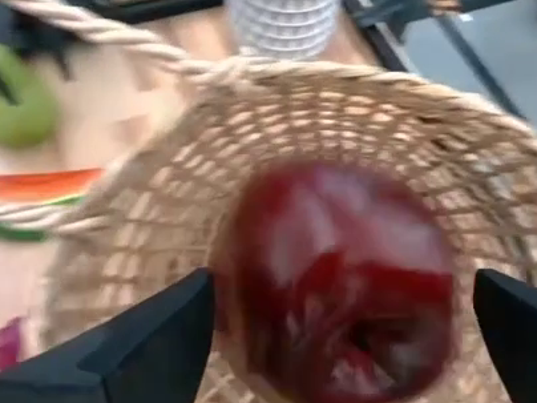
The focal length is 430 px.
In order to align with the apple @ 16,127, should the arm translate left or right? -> left
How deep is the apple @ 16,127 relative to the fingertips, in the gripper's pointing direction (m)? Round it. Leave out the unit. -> 0.32
